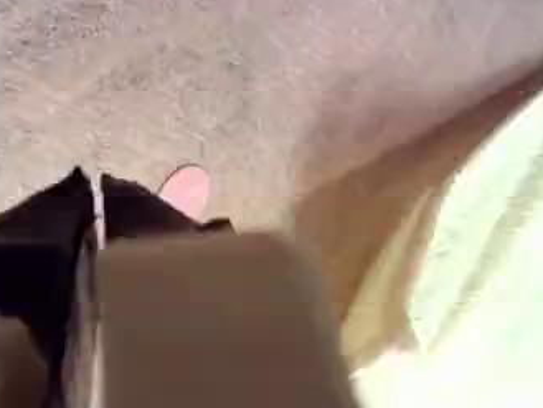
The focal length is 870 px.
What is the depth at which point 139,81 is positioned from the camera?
0.347ft

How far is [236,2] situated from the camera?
11.2cm

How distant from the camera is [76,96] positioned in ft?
0.326

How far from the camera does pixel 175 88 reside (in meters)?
0.112

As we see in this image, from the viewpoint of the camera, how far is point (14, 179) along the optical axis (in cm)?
9.8

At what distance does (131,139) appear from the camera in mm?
110
